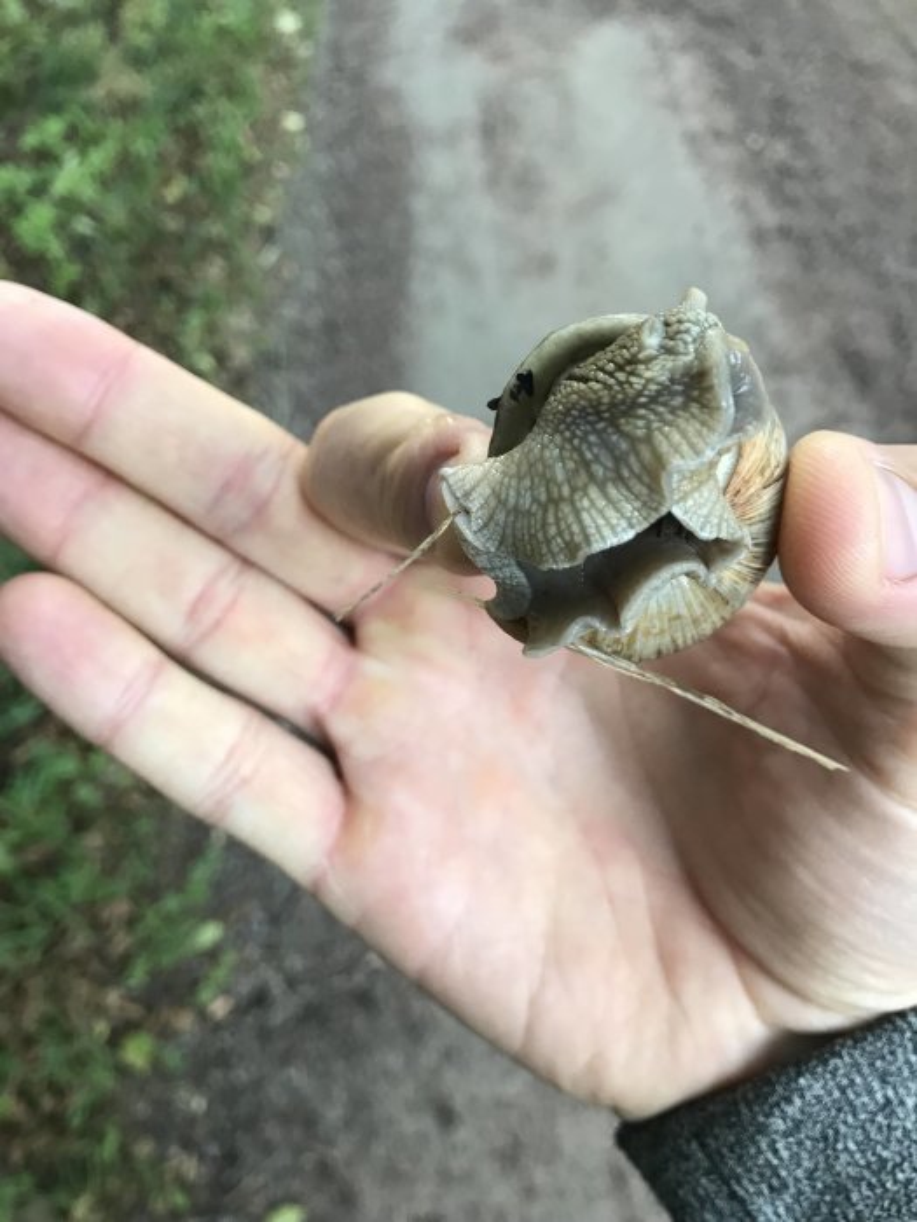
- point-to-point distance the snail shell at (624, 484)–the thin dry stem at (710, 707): 4.4 cm
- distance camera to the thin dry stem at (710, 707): 22.4 cm
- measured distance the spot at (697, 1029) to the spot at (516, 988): 2.4 cm
